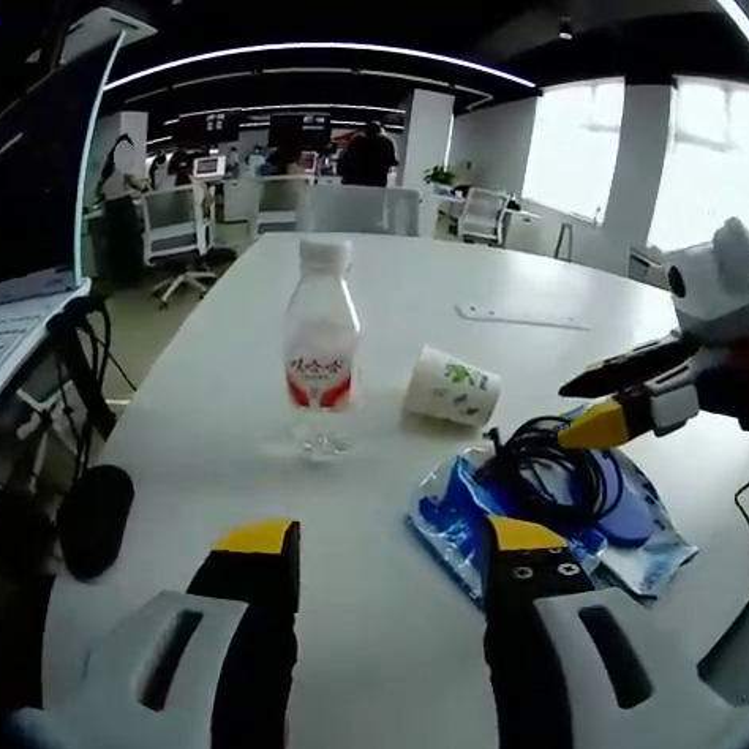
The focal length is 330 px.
The paper cup is approximately 5.4 centimetres in width.
The picture puts the paper cup at a depth of 29.4 centimetres.
The length of the paper cup is about 8.0 centimetres.
